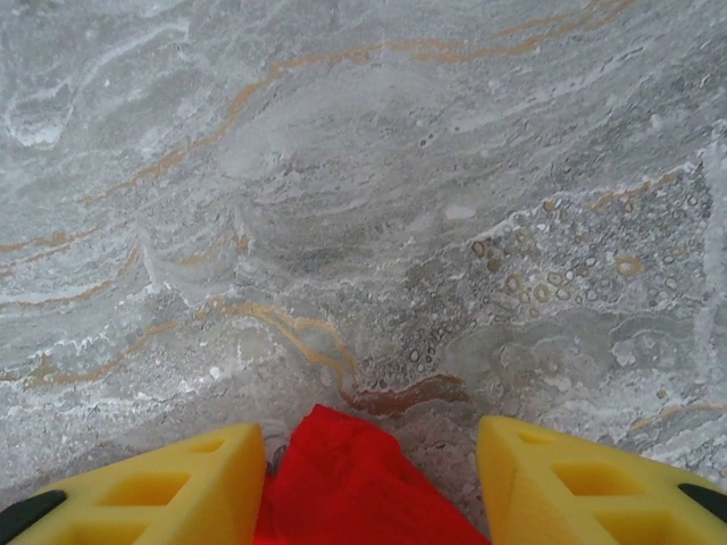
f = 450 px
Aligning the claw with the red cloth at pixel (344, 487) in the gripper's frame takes 0.006 m left and 0.021 m down.
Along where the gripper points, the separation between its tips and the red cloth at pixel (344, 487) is 0.005 m.
